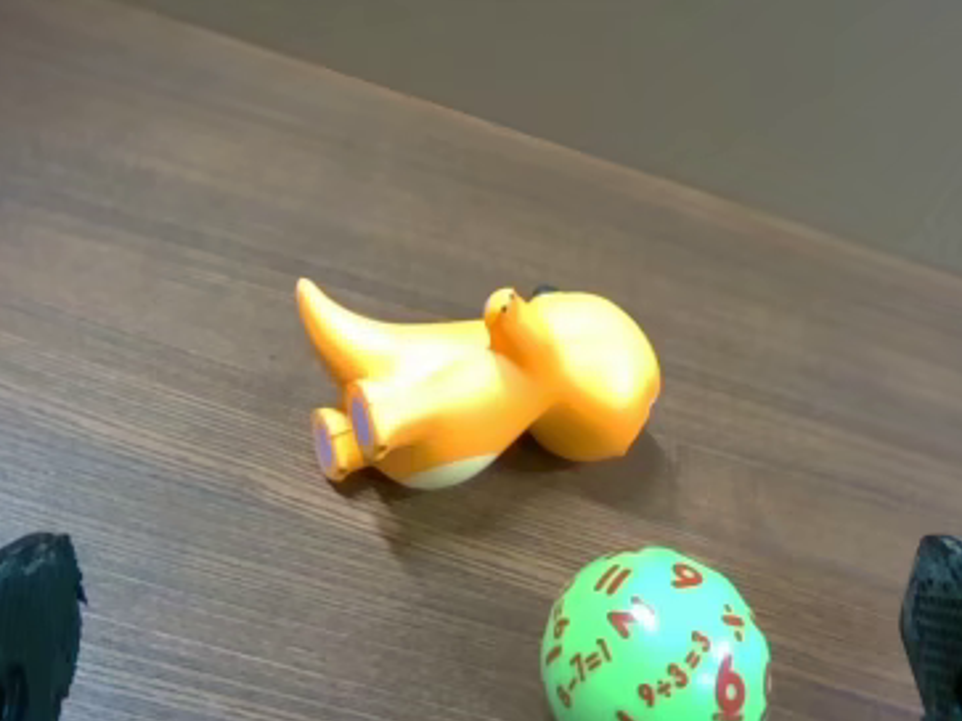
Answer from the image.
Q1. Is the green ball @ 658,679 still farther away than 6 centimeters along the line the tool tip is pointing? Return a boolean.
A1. True

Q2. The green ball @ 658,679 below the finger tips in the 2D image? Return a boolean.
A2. True.

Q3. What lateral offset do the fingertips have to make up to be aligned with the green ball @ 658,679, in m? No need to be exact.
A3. Probably 0.04 meters to the right.

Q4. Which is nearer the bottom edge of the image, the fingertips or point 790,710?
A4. Point 790,710 is nearer the bottom of the image than the fingertips.

